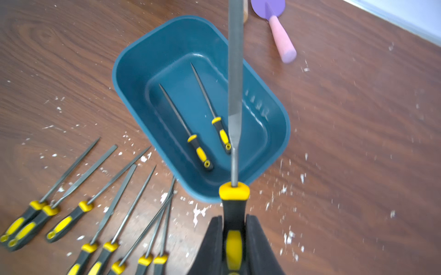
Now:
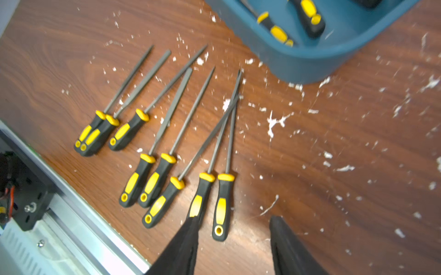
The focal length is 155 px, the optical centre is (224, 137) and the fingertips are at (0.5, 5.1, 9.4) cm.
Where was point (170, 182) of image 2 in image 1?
[111, 270]
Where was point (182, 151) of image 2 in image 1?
[124, 236]
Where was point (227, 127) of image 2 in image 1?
[164, 216]
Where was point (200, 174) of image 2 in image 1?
[139, 259]
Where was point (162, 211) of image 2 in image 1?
out of view
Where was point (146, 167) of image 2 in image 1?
[88, 256]
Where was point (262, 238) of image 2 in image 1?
out of view
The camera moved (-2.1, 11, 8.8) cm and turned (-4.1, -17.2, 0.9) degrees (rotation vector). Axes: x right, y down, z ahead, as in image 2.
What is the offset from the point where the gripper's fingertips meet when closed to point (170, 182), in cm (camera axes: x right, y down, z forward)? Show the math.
In image 1: (111, 270)
Lens distortion: small, but non-square pixels can throw off triangulation
Depth by eye ≈ 17.7 cm
Right of the camera ≈ -6.2 cm
Down from the camera ≈ 4.8 cm
From the fingertips = (right, down, depth) - fingertips = (-6.2, 4.8, 17.7) - (0.5, 5.1, 9.4) = (-6.7, -0.3, 8.3) cm
Between the fingers? no
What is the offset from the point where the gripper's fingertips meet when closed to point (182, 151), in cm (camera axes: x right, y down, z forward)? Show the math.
In image 1: (124, 236)
Lens distortion: small, but non-square pixels can throw off triangulation
Depth by eye ≈ 19.3 cm
Right of the camera = (x - centre x) · depth / focal length = (182 - 224) · 19.3 / 155 = -5.2 cm
Down from the camera = (y - centre y) · depth / focal length = (151 - 137) · 19.3 / 155 = 1.7 cm
From the fingertips = (right, down, depth) - fingertips = (-5.2, 1.7, 19.3) - (0.5, 5.1, 9.4) = (-5.7, -3.4, 9.9) cm
Between the fingers? no
